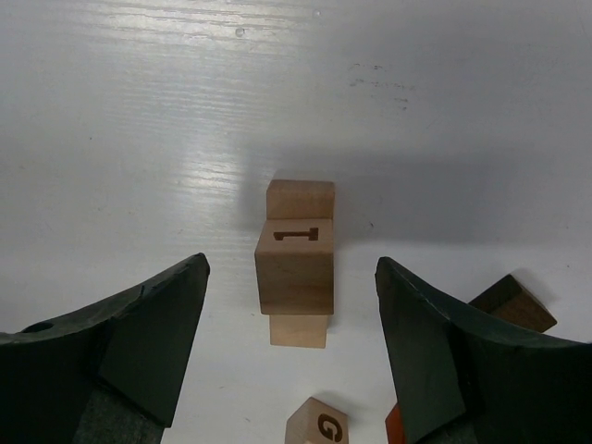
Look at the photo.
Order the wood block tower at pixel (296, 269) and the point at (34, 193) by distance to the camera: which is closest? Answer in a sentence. Of the point at (34, 193) and the wood block tower at pixel (296, 269), the one nearer the lens is the wood block tower at pixel (296, 269).
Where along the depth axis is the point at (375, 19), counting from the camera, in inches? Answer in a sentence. From the viewpoint of this photo, the point at (375, 19) is 5.5 inches away.
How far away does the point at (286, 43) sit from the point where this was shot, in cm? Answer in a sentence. The point at (286, 43) has a depth from the camera of 14.6 centimetres.
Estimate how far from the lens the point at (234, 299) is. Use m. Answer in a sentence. Looking through the camera, the point at (234, 299) is about 0.201 metres away.
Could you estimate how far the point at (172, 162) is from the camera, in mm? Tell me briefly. The depth of the point at (172, 162) is 170 millimetres.
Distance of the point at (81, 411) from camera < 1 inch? no
